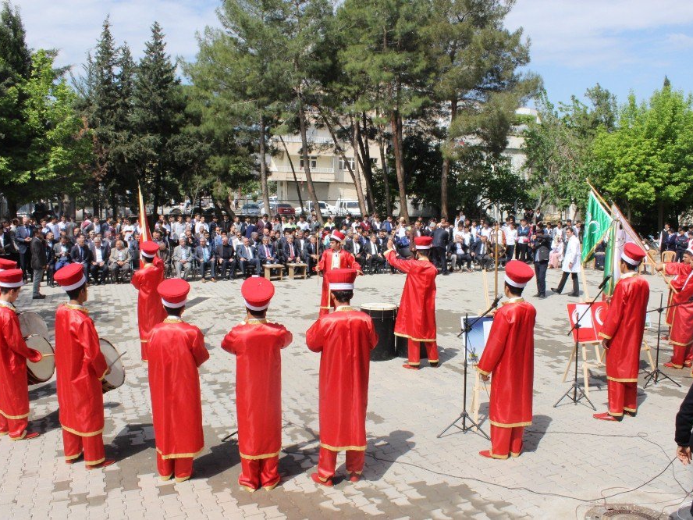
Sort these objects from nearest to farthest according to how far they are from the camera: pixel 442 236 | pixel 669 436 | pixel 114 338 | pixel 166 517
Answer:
pixel 166 517 → pixel 669 436 → pixel 114 338 → pixel 442 236

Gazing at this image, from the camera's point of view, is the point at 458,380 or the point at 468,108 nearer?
the point at 458,380

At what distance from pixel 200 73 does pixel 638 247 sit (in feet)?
89.2

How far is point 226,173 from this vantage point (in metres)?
34.9

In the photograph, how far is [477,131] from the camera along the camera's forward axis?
29249 mm

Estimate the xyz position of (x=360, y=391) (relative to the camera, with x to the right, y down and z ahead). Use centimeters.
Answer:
(13, 120, 583)

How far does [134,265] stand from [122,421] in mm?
12113

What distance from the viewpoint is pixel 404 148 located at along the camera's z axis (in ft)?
124

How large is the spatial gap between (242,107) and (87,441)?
2412cm

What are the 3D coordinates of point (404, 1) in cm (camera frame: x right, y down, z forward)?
(259, -1148, 2848)

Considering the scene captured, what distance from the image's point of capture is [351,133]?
34281mm

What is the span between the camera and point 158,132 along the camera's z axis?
34.5 m

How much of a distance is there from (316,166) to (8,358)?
5553 centimetres

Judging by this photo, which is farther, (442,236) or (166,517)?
(442,236)

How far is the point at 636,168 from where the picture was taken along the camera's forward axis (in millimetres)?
30192

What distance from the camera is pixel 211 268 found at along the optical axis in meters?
19.7

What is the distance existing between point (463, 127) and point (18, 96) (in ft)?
66.2

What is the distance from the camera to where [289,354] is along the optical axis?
35.3ft

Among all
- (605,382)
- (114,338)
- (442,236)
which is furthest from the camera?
(442,236)

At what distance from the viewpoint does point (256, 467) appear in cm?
569

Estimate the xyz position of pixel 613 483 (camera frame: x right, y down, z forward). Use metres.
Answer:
(2.45, 2.05, 5.83)

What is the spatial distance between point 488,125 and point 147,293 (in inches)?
855

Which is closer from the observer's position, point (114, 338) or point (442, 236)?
point (114, 338)
